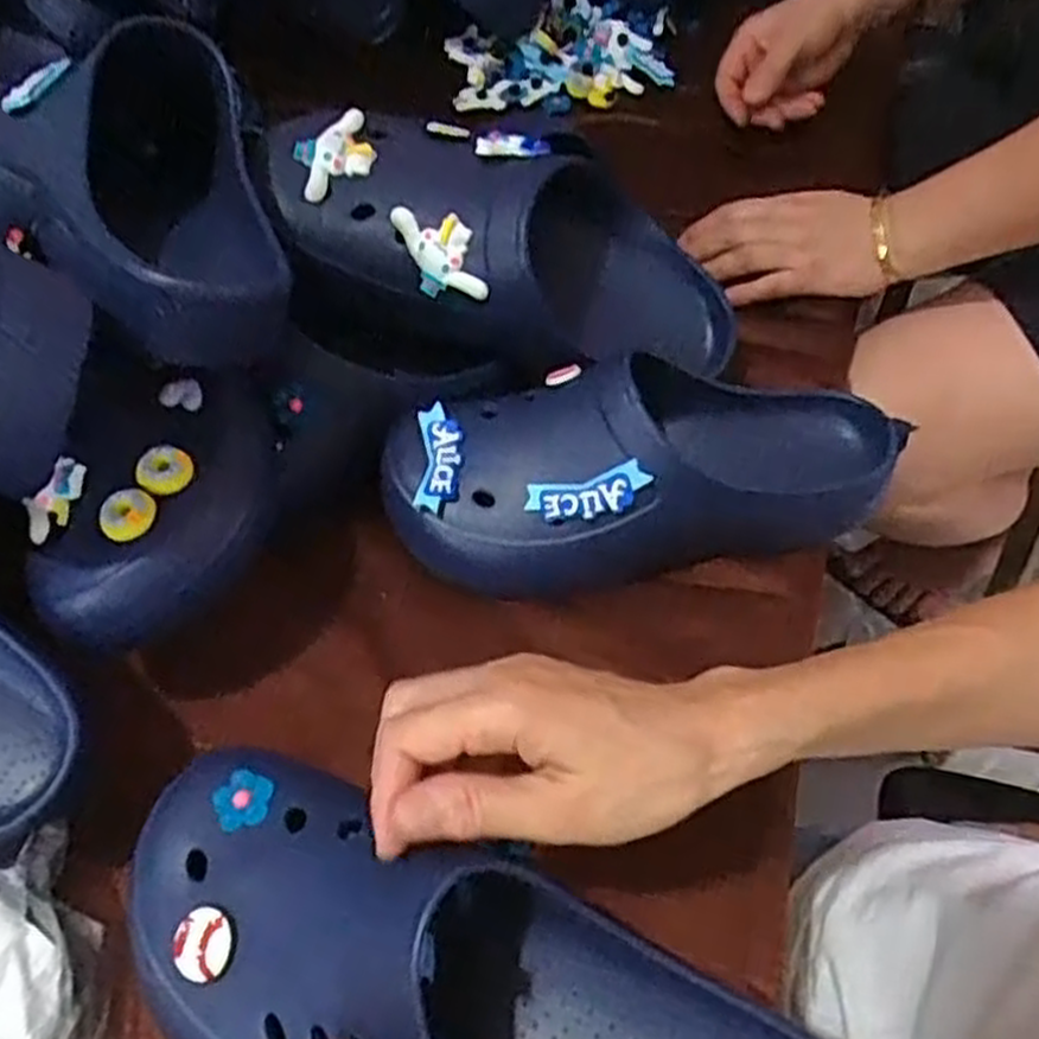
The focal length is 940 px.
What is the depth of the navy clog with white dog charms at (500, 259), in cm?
53.4
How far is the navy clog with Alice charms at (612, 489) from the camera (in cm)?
50.0
